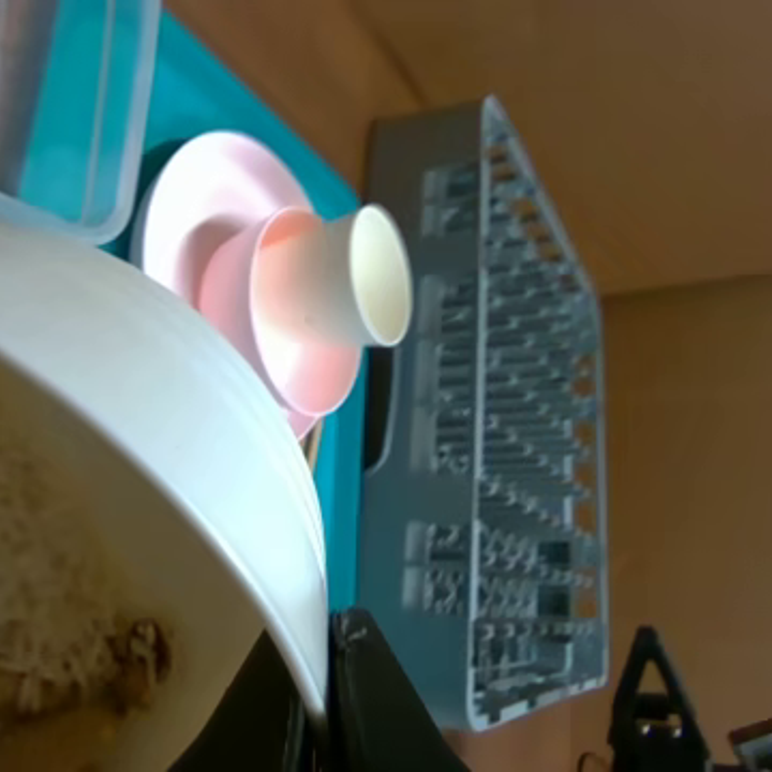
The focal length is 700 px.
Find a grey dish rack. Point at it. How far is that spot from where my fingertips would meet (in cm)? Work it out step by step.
Where the fingertips would meet: at (316, 635), depth ~ 9.5 cm
Grey dish rack: at (462, 633), depth ~ 45.7 cm
Forward = object depth - fingertip depth = 45.7 - 9.5 = 36.2 cm
Right of the fingertips ~ 9.2 cm
Down from the fingertips ~ 12.7 cm
Distance = sqrt(forward**2 + right**2 + down**2) = sqrt(36.2**2 + 9.2**2 + 12.7**2) = 39.5 cm
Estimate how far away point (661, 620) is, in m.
1.059
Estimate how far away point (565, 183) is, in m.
0.852
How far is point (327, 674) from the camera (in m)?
0.075
